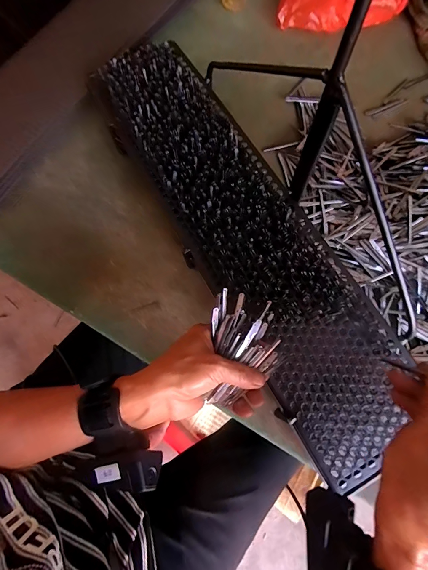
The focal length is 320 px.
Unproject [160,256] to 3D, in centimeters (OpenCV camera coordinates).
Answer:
(-7.7, -4.1, 45.8)

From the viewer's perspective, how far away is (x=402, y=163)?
45.5 centimetres

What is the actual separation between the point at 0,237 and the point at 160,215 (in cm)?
22.2

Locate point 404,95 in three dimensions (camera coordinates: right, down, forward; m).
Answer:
(0.313, -0.311, 0.507)

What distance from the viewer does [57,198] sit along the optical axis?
0.467 meters

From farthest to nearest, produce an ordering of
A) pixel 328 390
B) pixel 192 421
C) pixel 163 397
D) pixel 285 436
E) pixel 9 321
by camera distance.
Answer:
1. pixel 9 321
2. pixel 192 421
3. pixel 285 436
4. pixel 328 390
5. pixel 163 397

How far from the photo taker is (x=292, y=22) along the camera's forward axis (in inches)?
21.33

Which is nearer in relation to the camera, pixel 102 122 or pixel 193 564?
pixel 193 564

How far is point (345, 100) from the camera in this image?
23.7 centimetres

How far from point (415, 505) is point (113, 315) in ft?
1.189

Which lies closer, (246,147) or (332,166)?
(246,147)

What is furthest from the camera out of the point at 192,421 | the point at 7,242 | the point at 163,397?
the point at 192,421

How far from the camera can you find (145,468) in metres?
0.263

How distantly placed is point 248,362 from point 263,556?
0.852 m

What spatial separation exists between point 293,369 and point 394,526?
15.4 centimetres

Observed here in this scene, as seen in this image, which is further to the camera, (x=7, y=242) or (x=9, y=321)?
(x=9, y=321)

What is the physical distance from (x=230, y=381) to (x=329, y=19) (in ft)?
2.016

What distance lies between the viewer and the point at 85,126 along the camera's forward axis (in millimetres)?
495

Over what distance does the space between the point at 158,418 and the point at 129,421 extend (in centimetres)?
2.4

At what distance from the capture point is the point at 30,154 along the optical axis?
1.601 feet

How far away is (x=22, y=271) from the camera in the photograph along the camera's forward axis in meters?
0.437

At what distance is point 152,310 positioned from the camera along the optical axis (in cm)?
43.4

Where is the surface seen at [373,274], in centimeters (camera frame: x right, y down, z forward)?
(21.7, -1.4, 42.6)
